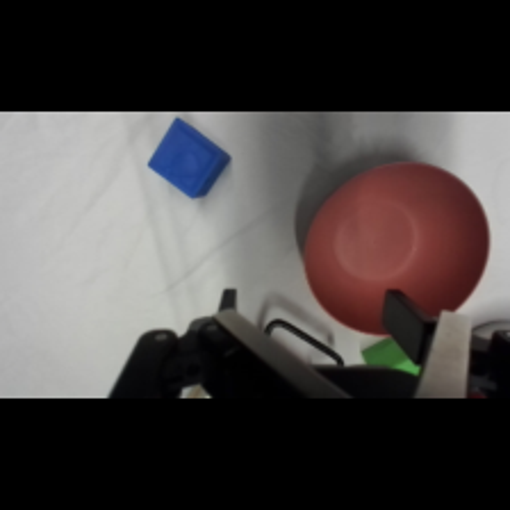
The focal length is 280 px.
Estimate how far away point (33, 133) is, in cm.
32.6
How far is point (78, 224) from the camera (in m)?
0.350
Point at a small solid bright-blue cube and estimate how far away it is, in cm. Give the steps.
Pixel: (185, 155)
Edge pixels: (171, 183), (205, 137)
Size in the image = √((205 − 171)² + (183 − 137)²) = 57 px
Real size ≈ 5.7 cm
Distance = focal length × real size ÷ size in the image = 280 × 5.7 ÷ 57 = 28.0 cm
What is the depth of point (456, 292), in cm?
28.5
